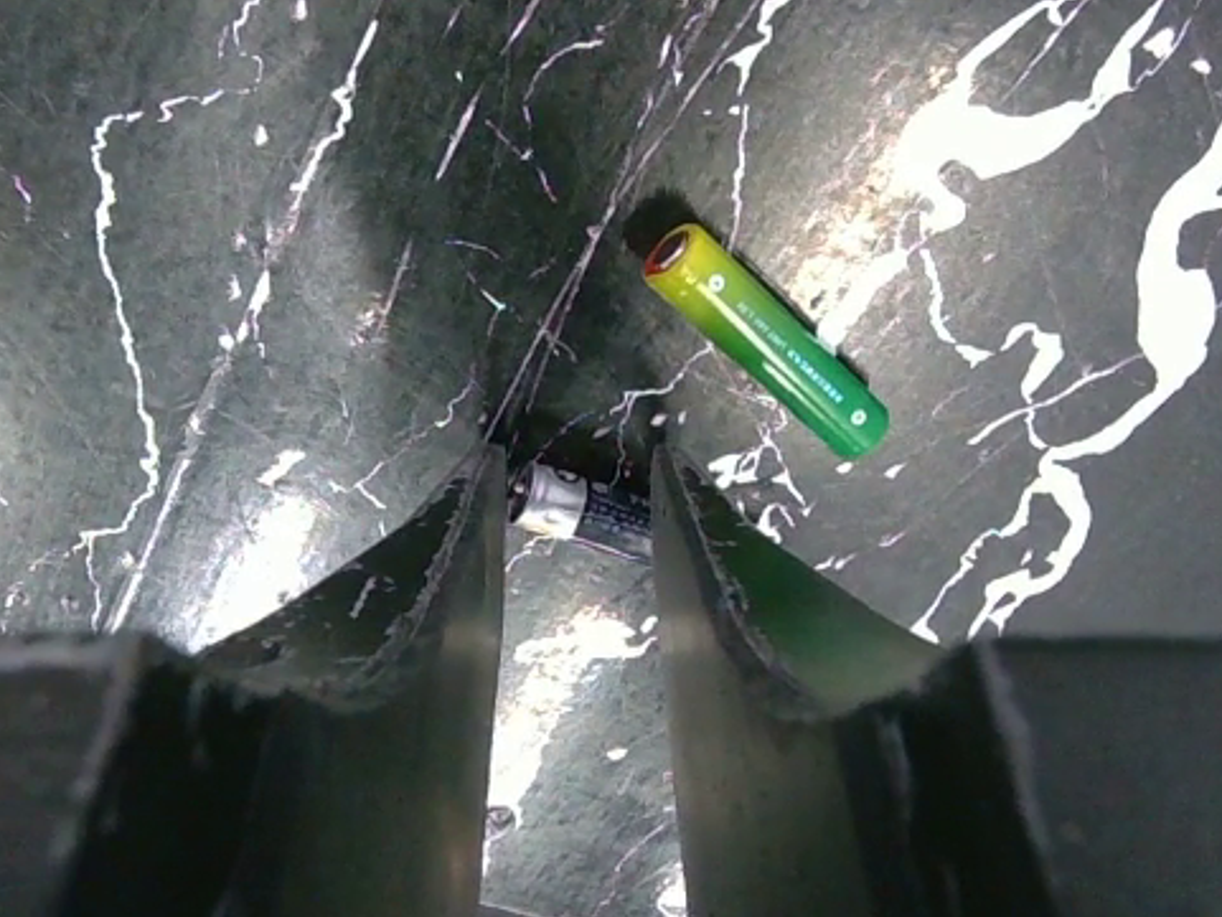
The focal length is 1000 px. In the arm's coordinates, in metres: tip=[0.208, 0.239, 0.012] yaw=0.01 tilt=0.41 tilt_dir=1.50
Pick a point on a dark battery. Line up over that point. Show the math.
Dark battery: pixel (590, 509)
Spot straight below the gripper: (581, 454)
Gap right in the image ~ 0.002 m
Gap up in the image ~ -0.009 m
Image right, in the arm's axes = (cos(yaw), sin(yaw)) = (cos(0.01), sin(0.01)) = (1.000, 0.010)
Image up, in the arm's axes = (-sin(yaw), cos(yaw)) = (-0.010, 1.000)
Move = gap right * image right + gap up * image up = 0.002 * (1.000, 0.010) + (-0.009) * (-0.010, 1.000) = (0.002, -0.009) m
New position = tip + move = (0.208, 0.239) + (0.002, -0.009) = (0.210, 0.230) m
Distance to move = sqrt(0.002**2 + (-0.009)**2) = 0.009 m
Lined up to begin with (within 0.02 m)? 0.009 < 0.02, so yes
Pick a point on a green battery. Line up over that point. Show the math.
Green battery: pixel (765, 339)
Spot straight below the gripper: (581, 454)
Gap right in the image ~ 0.025 m
Gap up in the image ~ 0.024 m
Image right, in the arm's axes = (cos(yaw), sin(yaw)) = (cos(0.01), sin(0.01)) = (1.000, 0.010)
Image up, in the arm's axes = (-sin(yaw), cos(yaw)) = (-0.010, 1.000)
Move = gap right * image right + gap up * image up = 0.025 * (1.000, 0.010) + 0.024 * (-0.010, 1.000) = (0.025, 0.024) m
New position = tip + move = (0.208, 0.239) + (0.025, 0.024) = (0.233, 0.263) m
Distance to move = sqrt(0.025**2 + 0.024**2) = 0.035 m
Lined up to begin with (within 0.02 m)? 0.035 >= 0.02, so no
